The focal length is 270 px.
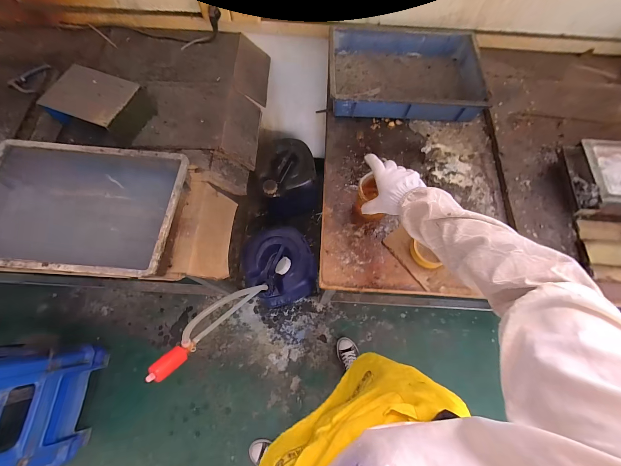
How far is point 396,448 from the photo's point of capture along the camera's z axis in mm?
254

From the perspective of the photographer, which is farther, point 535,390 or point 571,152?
point 571,152

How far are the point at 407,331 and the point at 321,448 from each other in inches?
39.25

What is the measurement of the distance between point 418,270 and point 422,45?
75.3 centimetres

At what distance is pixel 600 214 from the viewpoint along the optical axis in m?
0.676

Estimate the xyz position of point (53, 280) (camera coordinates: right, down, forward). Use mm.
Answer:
(-1255, 232, 1318)

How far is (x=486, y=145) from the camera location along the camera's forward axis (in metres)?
0.787

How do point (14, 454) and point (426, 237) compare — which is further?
point (14, 454)

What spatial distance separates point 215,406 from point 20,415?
0.656 meters

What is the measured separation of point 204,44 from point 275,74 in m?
0.318

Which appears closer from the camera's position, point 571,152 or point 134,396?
point 571,152

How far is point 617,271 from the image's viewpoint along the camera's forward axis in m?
0.649

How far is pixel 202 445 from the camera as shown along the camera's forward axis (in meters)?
1.148

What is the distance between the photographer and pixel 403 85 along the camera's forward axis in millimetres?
863

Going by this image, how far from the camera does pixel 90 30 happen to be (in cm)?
85.9

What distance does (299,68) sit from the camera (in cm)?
107.1

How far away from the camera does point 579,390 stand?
0.642ft

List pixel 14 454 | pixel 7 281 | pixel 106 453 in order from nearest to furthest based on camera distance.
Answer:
1. pixel 14 454
2. pixel 106 453
3. pixel 7 281

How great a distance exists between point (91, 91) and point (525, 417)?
3.267ft

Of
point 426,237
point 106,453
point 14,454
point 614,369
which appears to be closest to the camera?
point 614,369

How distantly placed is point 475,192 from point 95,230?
947 millimetres

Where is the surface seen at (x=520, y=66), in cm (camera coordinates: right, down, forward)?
(73.2, -58.1, 94.1)

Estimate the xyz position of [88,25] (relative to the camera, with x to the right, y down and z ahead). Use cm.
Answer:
(-71.0, -66.3, 86.2)
